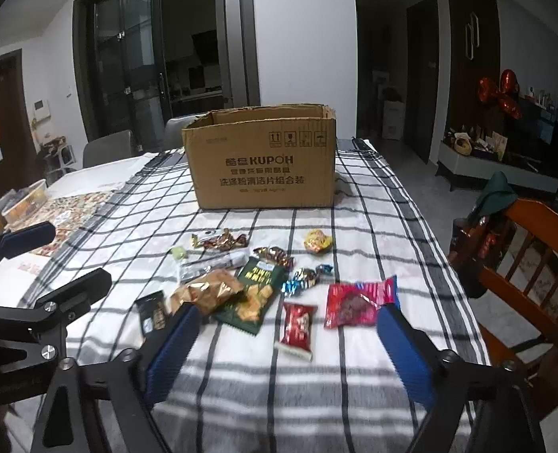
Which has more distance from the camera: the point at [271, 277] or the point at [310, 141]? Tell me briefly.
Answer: Looks like the point at [310, 141].
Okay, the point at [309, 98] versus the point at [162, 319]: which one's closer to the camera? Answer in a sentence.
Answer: It looks like the point at [162, 319] is nearer.
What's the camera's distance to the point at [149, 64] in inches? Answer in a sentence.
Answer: That's 52.2 inches.
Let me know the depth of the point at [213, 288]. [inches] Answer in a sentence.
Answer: The depth is 9.1 inches.
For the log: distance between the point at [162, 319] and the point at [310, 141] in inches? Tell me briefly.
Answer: 11.7 inches or so.
